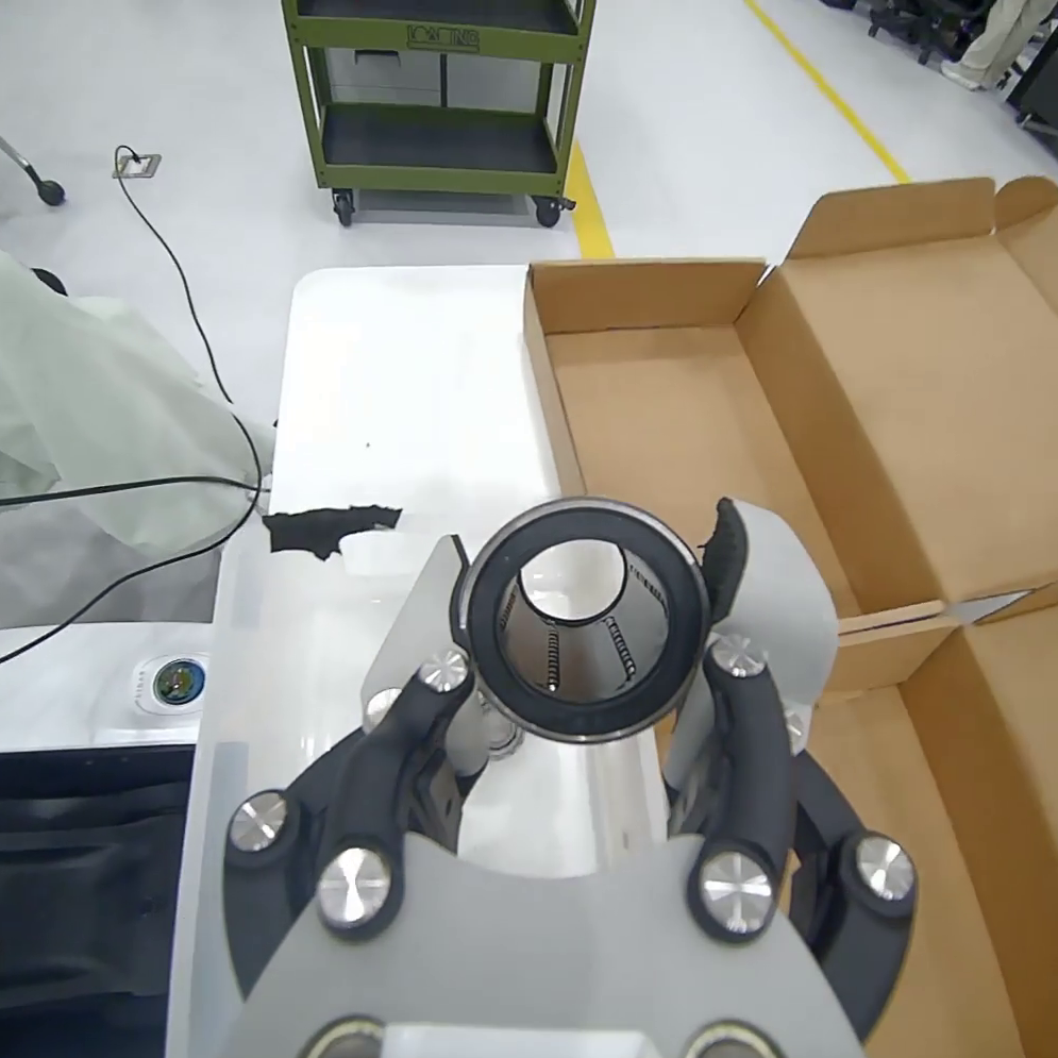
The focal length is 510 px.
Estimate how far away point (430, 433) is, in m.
0.395
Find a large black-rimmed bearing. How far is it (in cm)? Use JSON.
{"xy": [582, 700], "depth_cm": 10.8}
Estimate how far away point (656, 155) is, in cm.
171.0
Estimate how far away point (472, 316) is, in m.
0.451
